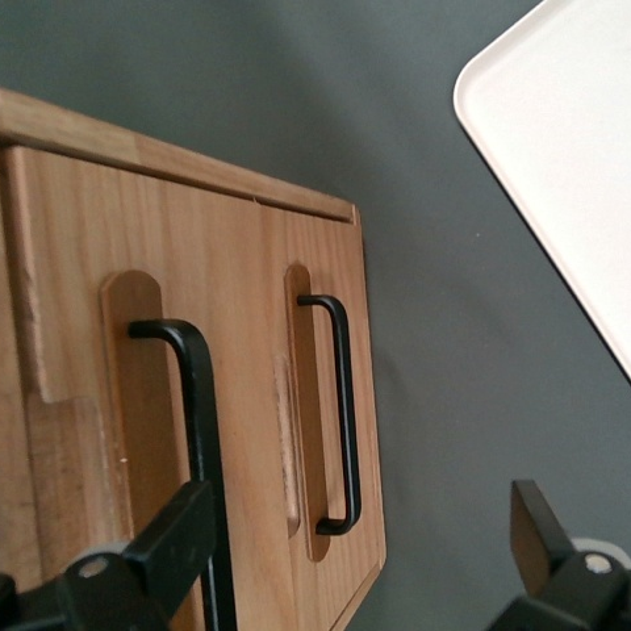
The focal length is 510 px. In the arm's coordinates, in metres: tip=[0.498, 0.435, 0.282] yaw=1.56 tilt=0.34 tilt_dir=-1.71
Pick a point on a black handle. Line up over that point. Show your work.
Black handle: pixel (327, 526)
Spot straight below the gripper: (496, 347)
Gap right in the image ≈ -0.097 m
Gap up in the image ≈ -0.111 m
Image right, in the arm's axes = (cos(yaw), sin(yaw)) = (cos(1.56), sin(1.56)) = (0.011, 1.000)
Image up, in the arm's axes = (-sin(yaw), cos(yaw)) = (-1.000, 0.011)
Move = gap right × image right + gap up × image up = -0.097 × (0.011, 1.000) + (-0.111) × (-1.000, 0.011) = (0.110, -0.098) m
Target = tip + move = (0.498, 0.435) + (0.110, -0.098) = (0.608, 0.337) m
Distance to move = √(0.110² + (-0.098)²) = 0.147 m
Lined up before the move (within 0.02 m)? 0.147 ≥ 0.02, so no
